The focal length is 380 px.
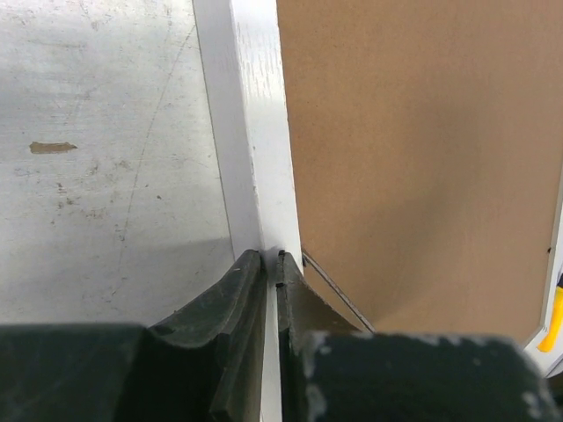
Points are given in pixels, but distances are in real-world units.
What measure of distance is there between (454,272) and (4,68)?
0.284 m

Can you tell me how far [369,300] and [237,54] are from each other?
0.154 m

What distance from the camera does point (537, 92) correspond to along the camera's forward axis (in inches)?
12.55

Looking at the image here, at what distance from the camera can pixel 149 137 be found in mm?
136

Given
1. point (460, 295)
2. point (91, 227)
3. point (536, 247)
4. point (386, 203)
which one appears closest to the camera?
point (91, 227)

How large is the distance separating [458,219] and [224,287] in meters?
0.222

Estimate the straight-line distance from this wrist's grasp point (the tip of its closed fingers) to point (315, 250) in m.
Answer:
0.041

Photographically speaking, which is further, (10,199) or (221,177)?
(221,177)

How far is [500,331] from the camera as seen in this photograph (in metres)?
0.367

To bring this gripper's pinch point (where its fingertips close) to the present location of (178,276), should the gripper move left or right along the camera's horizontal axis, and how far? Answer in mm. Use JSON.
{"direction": "left", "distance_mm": 37}

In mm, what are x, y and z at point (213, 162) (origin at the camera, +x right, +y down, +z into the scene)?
(-27, -19, 153)

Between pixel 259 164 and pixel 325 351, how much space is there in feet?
0.361

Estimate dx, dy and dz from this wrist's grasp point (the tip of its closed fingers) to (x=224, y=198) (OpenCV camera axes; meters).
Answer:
(-0.019, -0.024, 0.008)

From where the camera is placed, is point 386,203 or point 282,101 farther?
point 386,203

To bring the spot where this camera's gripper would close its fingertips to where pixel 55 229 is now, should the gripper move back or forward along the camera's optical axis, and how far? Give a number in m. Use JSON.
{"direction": "back", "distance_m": 0.026}

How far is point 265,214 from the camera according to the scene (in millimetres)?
143

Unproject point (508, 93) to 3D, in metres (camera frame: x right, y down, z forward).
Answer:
(0.171, -0.088, 0.284)

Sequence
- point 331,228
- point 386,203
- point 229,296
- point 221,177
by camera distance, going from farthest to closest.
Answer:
point 386,203
point 331,228
point 221,177
point 229,296

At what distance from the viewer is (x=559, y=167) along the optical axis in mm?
388

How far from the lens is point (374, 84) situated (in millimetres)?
189

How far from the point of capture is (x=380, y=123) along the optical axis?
7.79 inches

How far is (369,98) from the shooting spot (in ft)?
0.618

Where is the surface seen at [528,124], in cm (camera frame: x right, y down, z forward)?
(20.9, -7.3, 31.9)

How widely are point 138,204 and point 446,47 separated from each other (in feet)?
0.639

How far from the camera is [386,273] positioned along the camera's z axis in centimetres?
22.5

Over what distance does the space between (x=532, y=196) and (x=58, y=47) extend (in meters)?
0.393

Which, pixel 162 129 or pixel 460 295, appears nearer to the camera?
pixel 162 129
